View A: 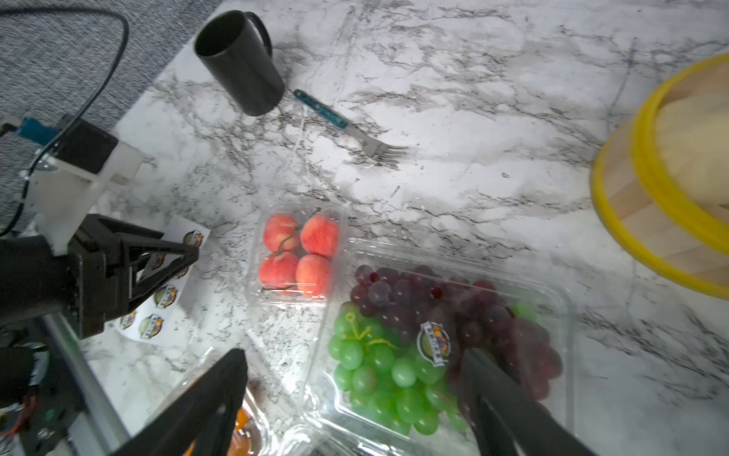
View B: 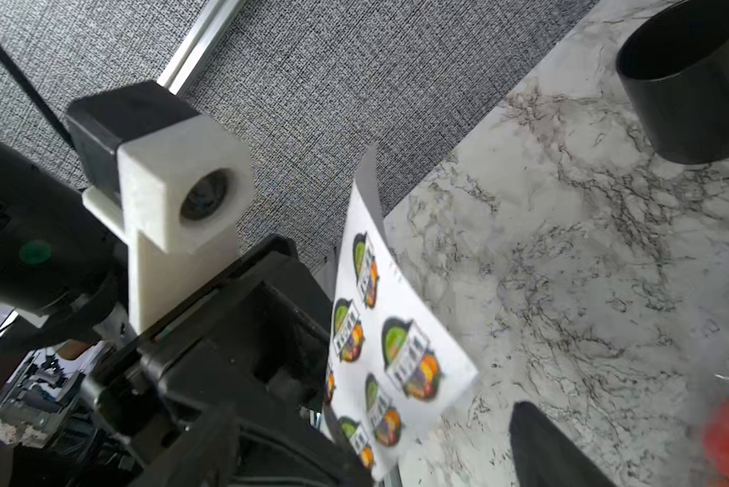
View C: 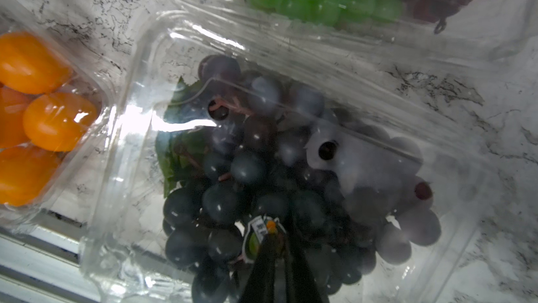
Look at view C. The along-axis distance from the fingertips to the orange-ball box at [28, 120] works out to five centimetres.
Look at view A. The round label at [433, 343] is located nine centimetres from the end effector's fingertips.
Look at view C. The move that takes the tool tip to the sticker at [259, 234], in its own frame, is one centimetre to the left, one centimetre up and zero centimetres back.
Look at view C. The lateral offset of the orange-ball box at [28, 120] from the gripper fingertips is fourteen centimetres to the left.
